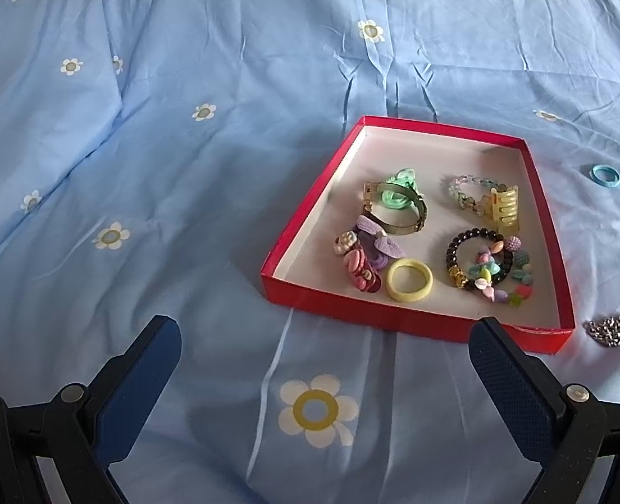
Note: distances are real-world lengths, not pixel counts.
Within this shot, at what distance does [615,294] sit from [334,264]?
0.231 m

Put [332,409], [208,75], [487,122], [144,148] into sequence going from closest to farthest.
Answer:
[332,409], [487,122], [144,148], [208,75]

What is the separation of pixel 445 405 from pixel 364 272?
105 mm

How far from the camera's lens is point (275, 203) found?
342 millimetres

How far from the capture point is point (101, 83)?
0.575 metres

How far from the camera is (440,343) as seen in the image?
0.667 ft

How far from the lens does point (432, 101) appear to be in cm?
47.7

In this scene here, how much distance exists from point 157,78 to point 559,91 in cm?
76.4

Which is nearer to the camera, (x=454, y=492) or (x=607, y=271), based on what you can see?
(x=454, y=492)

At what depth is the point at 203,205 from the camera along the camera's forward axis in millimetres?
373

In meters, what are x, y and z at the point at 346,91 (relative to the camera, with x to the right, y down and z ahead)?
(0.058, -0.258, 0.516)

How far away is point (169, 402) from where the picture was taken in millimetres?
212

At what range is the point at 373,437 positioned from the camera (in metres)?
0.167

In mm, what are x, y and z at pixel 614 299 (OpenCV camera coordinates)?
(232, 43, 188)

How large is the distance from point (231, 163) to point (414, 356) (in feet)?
1.101

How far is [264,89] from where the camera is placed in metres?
0.547

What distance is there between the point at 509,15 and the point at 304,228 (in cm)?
57.1

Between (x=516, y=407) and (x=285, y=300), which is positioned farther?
(x=285, y=300)

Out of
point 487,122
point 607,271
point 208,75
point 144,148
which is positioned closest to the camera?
point 607,271

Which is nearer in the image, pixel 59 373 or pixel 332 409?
pixel 332 409

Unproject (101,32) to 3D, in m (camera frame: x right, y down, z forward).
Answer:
(-0.480, -0.475, 0.556)

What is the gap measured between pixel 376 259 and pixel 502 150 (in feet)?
0.819

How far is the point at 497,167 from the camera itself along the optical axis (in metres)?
0.343
